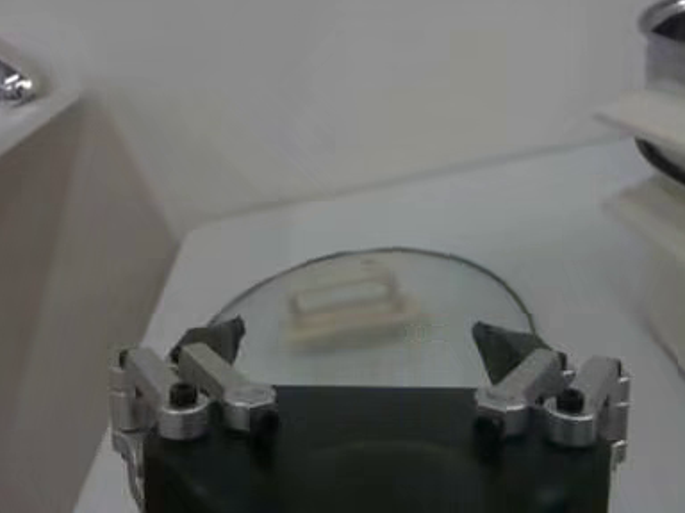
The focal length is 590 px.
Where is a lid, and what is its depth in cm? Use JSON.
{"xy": [361, 317], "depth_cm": 45.2}
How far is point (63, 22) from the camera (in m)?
0.648
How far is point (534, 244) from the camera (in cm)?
55.5
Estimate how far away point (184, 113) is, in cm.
69.4
